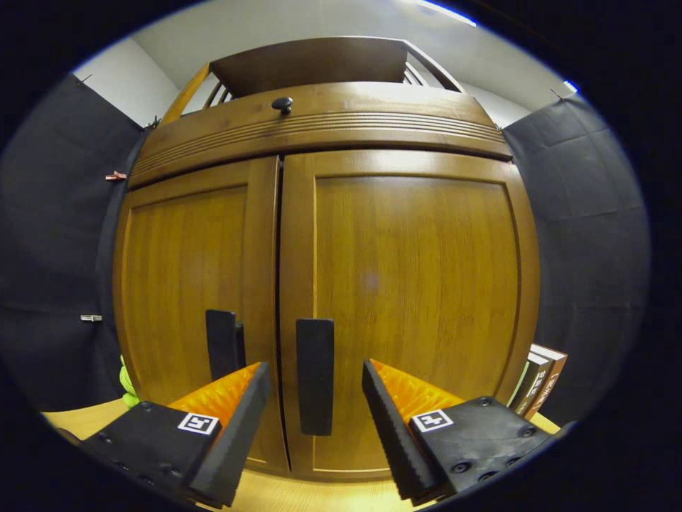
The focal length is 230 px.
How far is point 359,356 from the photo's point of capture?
18.8cm

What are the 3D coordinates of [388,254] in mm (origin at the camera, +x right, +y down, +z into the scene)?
(42, -2, 197)

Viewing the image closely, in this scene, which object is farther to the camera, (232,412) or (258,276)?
(258,276)

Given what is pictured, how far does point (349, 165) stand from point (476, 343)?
23.4cm

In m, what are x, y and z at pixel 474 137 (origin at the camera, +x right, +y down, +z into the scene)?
(0.166, -0.159, 0.204)

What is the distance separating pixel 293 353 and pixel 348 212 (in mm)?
156

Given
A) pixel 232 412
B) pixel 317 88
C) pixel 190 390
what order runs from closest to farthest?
pixel 232 412 → pixel 190 390 → pixel 317 88

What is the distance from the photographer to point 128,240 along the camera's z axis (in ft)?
0.70

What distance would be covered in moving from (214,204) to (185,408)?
0.721 feet

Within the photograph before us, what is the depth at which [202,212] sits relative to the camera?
0.703 ft

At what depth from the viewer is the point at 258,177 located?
0.704ft

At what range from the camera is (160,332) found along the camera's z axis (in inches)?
7.86

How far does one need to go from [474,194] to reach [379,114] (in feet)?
0.48

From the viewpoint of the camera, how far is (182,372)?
7.59 inches

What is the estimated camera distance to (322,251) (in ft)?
0.66

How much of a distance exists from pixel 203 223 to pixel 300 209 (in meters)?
0.11

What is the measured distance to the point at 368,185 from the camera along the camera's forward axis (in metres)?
0.20

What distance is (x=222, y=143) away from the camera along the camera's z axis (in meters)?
0.22

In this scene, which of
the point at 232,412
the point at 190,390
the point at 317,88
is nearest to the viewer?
the point at 232,412

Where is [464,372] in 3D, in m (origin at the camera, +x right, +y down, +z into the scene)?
(0.129, 0.129, 0.177)

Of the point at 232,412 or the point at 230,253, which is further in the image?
the point at 230,253

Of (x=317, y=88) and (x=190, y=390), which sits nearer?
(x=190, y=390)

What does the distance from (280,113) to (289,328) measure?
0.28 metres
